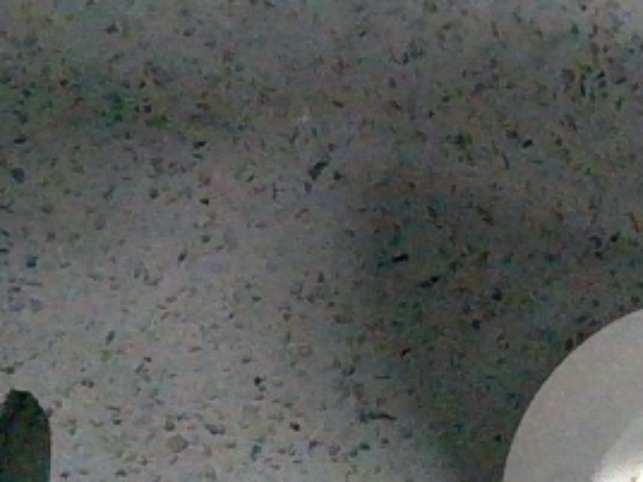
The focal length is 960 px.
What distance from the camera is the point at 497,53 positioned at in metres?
0.187

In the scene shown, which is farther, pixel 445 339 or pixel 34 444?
pixel 445 339

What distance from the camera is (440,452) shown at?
18.6 centimetres

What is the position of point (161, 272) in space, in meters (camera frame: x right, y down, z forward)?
(-0.032, 0.006, 0.191)

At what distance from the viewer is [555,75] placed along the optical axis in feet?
0.609

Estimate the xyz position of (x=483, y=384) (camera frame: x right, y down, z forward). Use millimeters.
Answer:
(31, 28, 185)

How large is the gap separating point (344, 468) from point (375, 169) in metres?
0.059

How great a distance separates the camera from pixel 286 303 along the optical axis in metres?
0.189

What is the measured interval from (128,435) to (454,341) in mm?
67

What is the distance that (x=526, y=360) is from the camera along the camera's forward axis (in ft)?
0.607

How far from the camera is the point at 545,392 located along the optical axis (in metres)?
0.169

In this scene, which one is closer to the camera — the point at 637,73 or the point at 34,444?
the point at 34,444

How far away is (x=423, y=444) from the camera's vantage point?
0.610ft

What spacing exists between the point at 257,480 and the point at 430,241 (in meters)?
0.058

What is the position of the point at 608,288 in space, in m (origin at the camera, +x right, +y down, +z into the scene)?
(0.055, 0.009, 0.184)

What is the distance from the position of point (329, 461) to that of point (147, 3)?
9.8cm

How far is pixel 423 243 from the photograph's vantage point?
7.36 inches

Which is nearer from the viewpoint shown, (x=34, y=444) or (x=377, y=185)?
(x=34, y=444)

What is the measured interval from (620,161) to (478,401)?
0.054m

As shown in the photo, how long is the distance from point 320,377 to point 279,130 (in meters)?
0.049

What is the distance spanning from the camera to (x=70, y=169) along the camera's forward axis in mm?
194
